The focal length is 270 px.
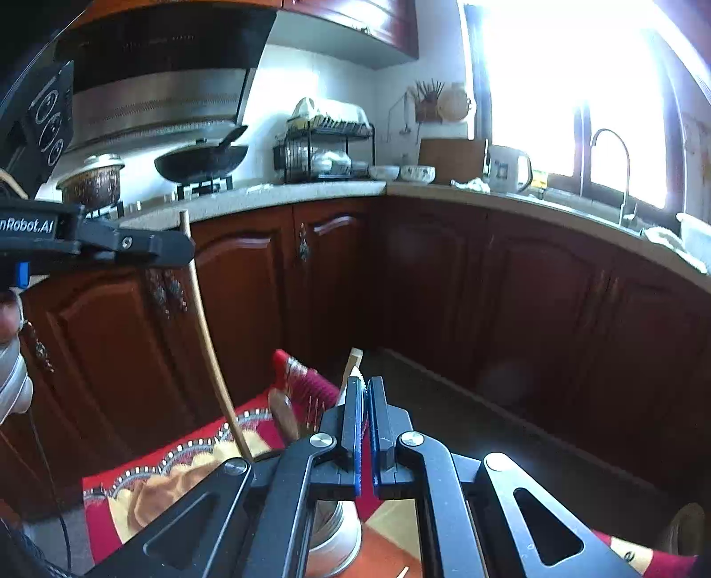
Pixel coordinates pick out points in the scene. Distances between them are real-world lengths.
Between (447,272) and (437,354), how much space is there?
343 mm

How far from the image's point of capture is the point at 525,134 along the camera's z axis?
95.9cm

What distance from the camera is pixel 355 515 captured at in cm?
17.2

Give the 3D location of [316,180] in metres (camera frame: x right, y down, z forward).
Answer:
(-0.181, -0.592, 1.090)

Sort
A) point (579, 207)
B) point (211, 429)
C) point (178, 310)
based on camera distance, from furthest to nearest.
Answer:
point (579, 207) → point (178, 310) → point (211, 429)

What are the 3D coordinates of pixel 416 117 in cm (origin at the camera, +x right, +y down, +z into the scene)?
(32.8, -111.9, 122.4)

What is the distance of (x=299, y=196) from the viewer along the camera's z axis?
2.336 ft

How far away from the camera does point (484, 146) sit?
3.414 feet

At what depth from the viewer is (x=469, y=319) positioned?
0.892m

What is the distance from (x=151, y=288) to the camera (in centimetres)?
52.4

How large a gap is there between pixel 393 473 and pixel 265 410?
36.1 cm

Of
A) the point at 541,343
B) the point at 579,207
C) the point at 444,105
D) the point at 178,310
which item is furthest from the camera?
the point at 444,105

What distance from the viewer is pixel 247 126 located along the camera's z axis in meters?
0.498

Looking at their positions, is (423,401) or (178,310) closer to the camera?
(178,310)

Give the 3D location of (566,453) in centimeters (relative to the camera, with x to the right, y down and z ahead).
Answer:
(77.8, 51.1, 70.3)

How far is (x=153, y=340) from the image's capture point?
1.854 feet

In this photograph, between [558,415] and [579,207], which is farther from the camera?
[579,207]

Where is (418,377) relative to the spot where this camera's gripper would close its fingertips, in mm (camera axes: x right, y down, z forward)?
(261, 229, 1010)

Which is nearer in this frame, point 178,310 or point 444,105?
point 178,310

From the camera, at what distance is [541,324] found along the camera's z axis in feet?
2.298

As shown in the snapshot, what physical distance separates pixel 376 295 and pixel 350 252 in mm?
278

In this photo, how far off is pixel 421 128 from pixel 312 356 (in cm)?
133.6

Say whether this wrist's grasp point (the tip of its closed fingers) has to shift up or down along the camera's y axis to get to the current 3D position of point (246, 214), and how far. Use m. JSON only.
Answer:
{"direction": "up", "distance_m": 0.301}

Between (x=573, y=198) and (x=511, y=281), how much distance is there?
0.650 m

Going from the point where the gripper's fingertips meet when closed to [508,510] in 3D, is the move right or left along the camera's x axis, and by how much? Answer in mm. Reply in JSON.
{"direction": "right", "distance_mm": 36}

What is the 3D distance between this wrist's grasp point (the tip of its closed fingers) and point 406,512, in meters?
0.194

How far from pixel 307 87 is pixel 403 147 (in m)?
0.656
